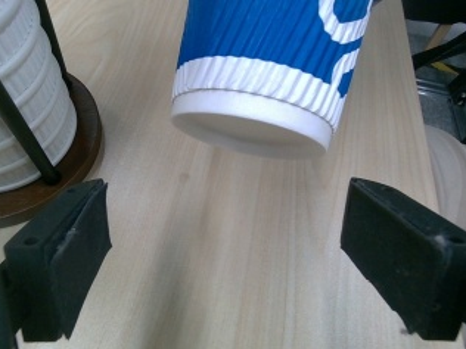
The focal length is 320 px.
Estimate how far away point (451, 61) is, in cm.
131.5
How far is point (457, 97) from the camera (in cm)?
120.6
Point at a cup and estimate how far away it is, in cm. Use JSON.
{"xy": [269, 50], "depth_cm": 8.9}
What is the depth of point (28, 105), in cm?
12.8
